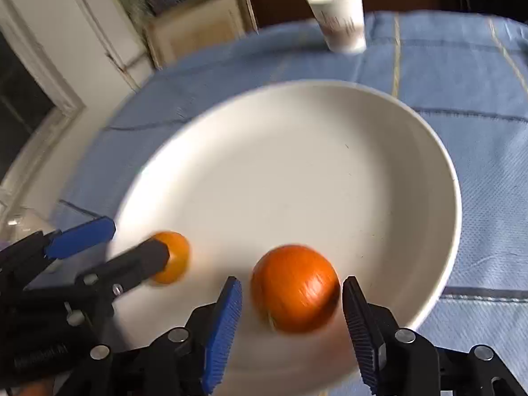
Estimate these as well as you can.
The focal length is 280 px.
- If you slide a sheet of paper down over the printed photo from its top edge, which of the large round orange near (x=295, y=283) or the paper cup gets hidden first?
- The paper cup
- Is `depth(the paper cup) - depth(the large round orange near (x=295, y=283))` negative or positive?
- Positive
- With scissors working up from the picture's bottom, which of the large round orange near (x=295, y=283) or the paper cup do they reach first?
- The large round orange
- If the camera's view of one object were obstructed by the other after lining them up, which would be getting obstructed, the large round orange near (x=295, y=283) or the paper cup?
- The paper cup
